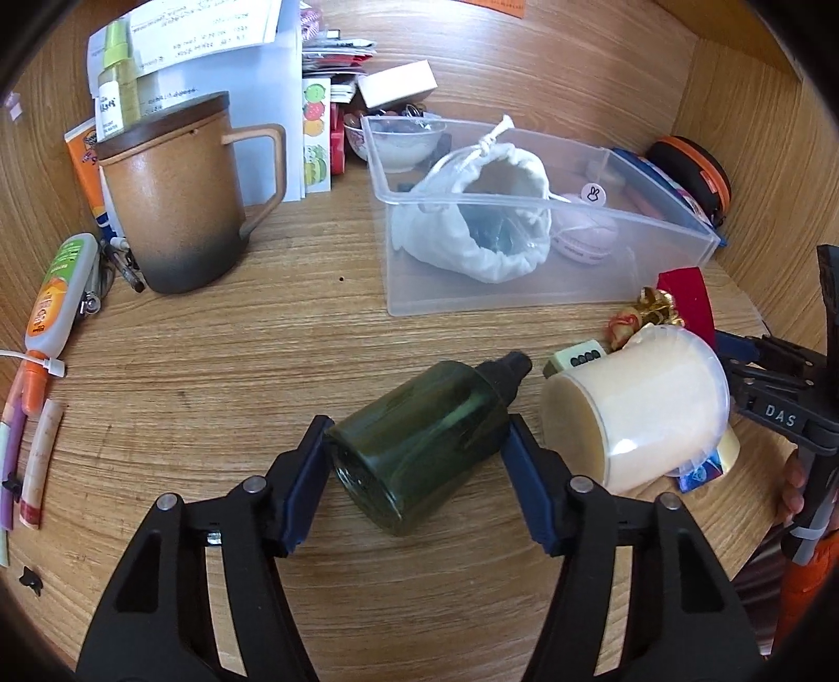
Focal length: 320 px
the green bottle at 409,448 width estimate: 36 millimetres
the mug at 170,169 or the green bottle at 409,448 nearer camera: the green bottle
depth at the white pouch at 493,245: 146 millimetres
